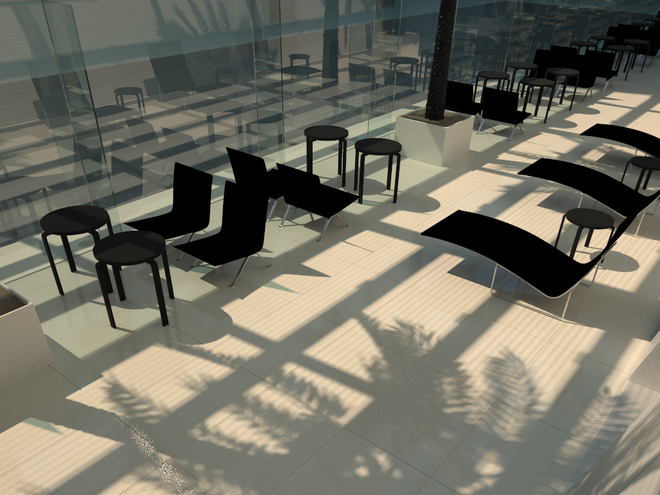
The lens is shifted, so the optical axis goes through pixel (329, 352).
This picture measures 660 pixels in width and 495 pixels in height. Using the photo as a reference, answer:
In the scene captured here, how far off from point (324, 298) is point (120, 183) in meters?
3.03

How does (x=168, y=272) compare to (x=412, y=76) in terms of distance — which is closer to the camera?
(x=168, y=272)

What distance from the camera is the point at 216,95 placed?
7558 mm

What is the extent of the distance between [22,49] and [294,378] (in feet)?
13.9

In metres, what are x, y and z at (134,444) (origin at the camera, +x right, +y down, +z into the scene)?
(-1.55, 0.73, 4.44)

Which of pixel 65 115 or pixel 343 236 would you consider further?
pixel 343 236

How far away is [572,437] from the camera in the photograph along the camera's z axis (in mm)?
4585

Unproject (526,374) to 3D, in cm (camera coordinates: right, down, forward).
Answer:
(182, 21, 522)

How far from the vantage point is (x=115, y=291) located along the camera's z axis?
20.5 ft

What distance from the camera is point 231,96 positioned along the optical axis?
774cm

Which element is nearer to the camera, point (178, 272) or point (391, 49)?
point (178, 272)

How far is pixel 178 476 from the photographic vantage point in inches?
165

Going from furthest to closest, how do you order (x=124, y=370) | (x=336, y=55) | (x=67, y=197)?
(x=336, y=55)
(x=67, y=197)
(x=124, y=370)

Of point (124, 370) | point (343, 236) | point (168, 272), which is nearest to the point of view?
point (124, 370)

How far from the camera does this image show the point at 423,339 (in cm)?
564

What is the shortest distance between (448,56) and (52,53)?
6.18 metres

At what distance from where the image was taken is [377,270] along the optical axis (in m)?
6.74

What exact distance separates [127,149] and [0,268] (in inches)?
80.3

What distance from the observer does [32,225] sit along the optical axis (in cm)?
631

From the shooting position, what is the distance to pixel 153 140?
708 cm

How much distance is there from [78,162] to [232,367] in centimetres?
327

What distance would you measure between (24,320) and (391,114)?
297 inches

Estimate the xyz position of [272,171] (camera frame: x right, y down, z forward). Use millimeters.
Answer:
(-850, -2687, 8374)
